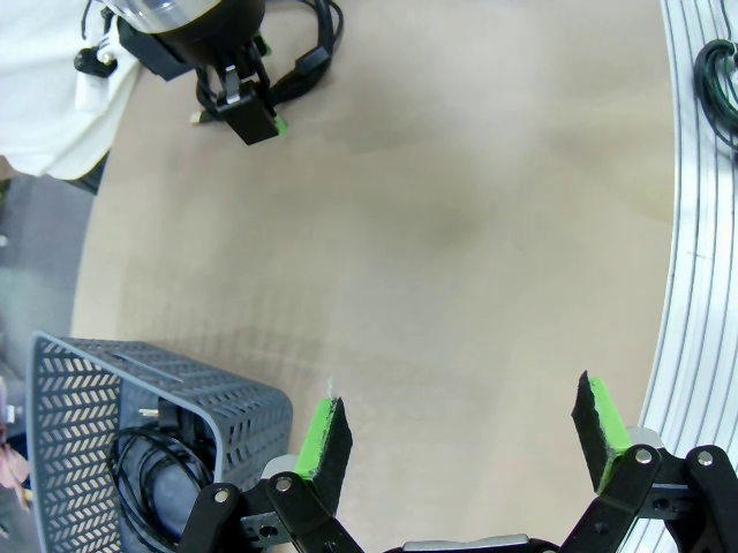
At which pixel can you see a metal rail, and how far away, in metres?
(691, 289), 0.279 metres

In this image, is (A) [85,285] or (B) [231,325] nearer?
(B) [231,325]

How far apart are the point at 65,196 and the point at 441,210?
210.1 cm

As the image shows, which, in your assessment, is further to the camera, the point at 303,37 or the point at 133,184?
the point at 133,184

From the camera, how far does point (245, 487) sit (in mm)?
256

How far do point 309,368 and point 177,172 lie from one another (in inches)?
9.71

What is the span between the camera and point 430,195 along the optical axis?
0.335 m

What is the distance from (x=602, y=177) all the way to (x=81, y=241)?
200.8 cm

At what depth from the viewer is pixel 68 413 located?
31.7 cm

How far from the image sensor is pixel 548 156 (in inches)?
12.41

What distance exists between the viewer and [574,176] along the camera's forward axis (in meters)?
0.309

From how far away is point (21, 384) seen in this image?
5.363 ft

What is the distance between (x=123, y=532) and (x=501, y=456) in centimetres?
44.1

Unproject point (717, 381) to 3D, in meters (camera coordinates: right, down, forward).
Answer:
(0.303, 0.086, 0.266)

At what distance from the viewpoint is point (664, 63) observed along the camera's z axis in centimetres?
29.3

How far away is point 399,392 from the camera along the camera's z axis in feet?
1.077

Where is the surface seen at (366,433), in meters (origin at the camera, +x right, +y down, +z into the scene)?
(-0.003, 0.125, 0.331)

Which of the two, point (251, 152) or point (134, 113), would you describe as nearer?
point (251, 152)
